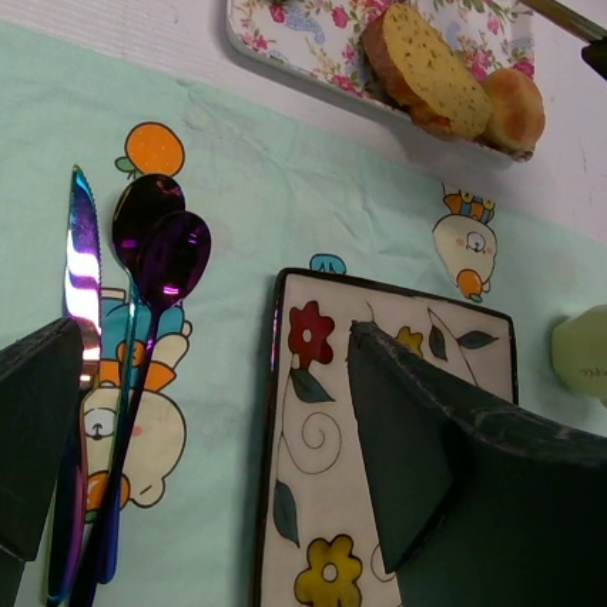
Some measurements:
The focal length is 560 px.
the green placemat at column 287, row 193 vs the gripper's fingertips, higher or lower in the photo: higher
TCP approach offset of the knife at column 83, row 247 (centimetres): 11.4
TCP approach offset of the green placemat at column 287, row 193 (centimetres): 18.6
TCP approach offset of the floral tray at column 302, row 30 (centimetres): 29.0
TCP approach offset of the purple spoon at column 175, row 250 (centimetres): 11.1
